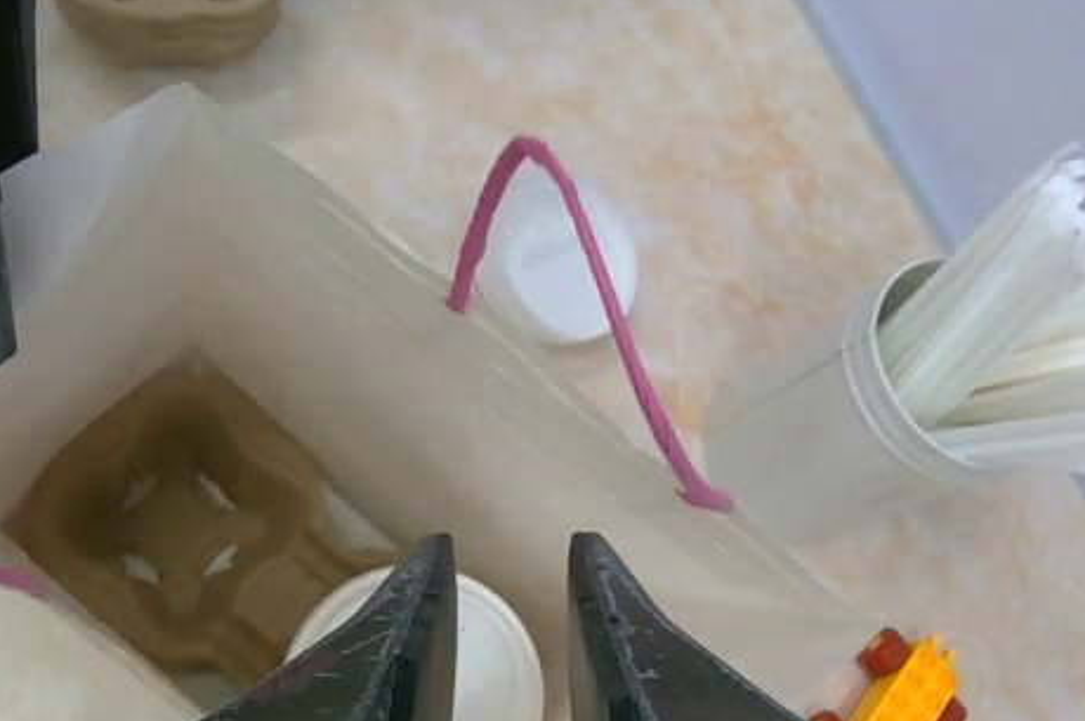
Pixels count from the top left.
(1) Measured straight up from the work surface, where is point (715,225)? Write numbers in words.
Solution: Zero centimetres
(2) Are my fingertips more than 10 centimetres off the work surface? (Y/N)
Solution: Y
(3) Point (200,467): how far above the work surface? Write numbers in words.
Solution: Two centimetres
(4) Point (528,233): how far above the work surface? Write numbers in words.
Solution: Three centimetres
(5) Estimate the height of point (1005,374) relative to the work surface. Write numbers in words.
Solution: Seventeen centimetres
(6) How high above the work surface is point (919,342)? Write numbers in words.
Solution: Fifteen centimetres
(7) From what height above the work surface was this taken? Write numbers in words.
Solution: Forty-eight centimetres
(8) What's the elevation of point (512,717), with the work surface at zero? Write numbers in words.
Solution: Fifteen centimetres
